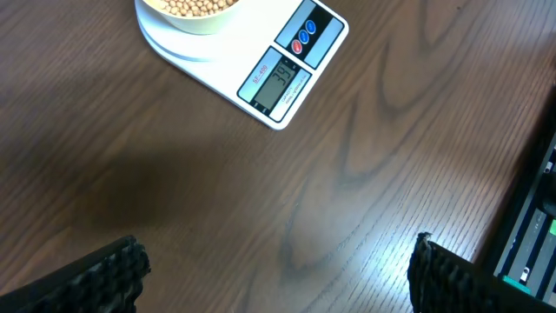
**Question:** Where does the scale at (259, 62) sit, left or right, with respect to the gripper?
[A] right [B] left
**Answer:** B

**Question:** Side of the bowl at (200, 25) with respect to the end effector: left or right?
[A] right [B] left
**Answer:** B

**Question:** Relative to the gripper's current aim, how far over and up or down is the display?
**Answer:** 0.003 m to the right and 0.018 m up

**Question:** In the hand cam, gripper up or down to aim squarely at the scale?
[A] down [B] up
**Answer:** B

**Question:** What forward advance puts the fingertips level with the scale?
[A] 0.148 m [B] 0.403 m [C] 0.089 m [D] 0.244 m
**Answer:** D

